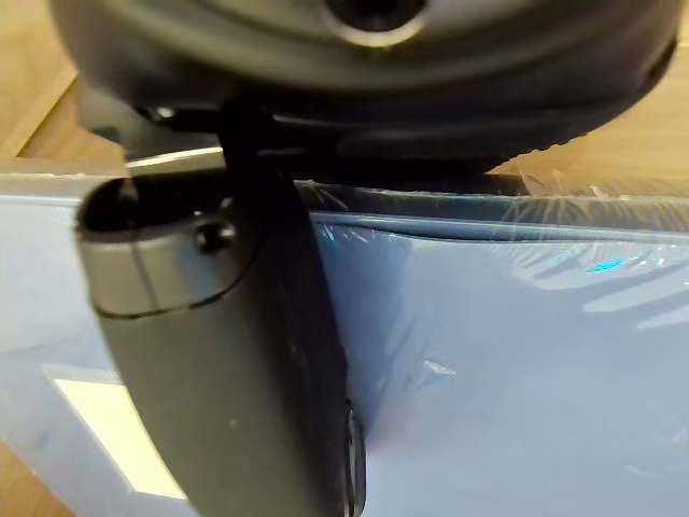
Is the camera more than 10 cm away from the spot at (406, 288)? no
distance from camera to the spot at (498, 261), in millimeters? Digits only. 76
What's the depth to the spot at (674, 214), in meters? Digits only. 0.069
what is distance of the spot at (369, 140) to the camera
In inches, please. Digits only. 2.5
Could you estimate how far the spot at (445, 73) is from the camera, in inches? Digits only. 1.8
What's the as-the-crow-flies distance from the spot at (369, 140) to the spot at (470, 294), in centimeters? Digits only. 4.4
